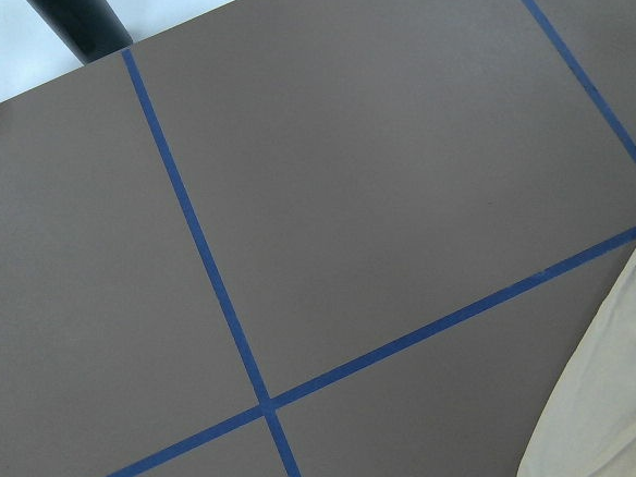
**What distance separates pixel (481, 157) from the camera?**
48.0 cm

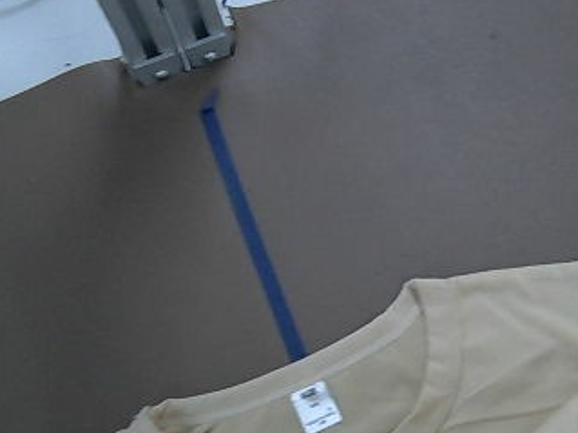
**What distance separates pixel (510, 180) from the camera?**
48.3 cm

